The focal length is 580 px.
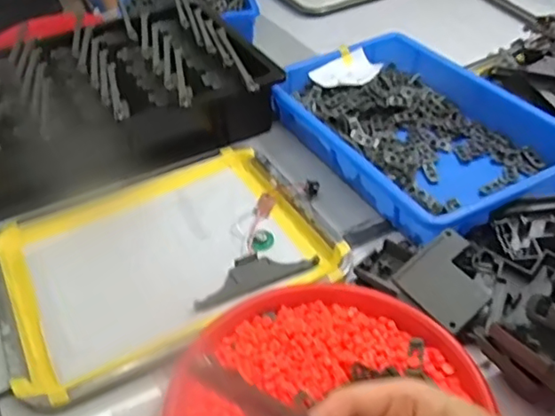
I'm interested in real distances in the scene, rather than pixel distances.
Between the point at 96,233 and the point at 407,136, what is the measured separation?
0.42 metres

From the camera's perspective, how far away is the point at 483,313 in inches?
21.81

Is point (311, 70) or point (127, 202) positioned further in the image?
point (311, 70)

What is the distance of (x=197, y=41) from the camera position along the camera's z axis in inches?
32.41

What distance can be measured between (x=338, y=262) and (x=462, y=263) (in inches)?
4.74

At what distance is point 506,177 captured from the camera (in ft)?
2.40

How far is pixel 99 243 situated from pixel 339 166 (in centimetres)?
30.6

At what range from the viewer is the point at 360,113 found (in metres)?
0.80

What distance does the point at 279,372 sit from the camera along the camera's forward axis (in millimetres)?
506

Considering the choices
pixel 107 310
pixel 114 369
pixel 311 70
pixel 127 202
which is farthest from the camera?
pixel 311 70

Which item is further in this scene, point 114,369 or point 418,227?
point 418,227

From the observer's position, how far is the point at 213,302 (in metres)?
0.58

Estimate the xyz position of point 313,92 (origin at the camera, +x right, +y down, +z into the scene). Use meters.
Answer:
(0.052, -0.166, 0.837)

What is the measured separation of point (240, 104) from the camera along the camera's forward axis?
79.2 cm

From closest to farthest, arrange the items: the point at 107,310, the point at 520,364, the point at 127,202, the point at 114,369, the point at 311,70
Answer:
1. the point at 520,364
2. the point at 114,369
3. the point at 107,310
4. the point at 127,202
5. the point at 311,70

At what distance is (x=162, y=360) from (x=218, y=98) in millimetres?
377

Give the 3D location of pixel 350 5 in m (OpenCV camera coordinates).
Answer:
(0.151, -0.424, 1.224)

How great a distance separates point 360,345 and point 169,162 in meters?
0.39

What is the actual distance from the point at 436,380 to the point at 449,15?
94.3 centimetres

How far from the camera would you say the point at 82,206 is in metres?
0.71

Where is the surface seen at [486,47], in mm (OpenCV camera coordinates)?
(396, -307, 1135)

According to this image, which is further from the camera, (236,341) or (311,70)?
(311,70)

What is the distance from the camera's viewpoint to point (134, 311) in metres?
0.58
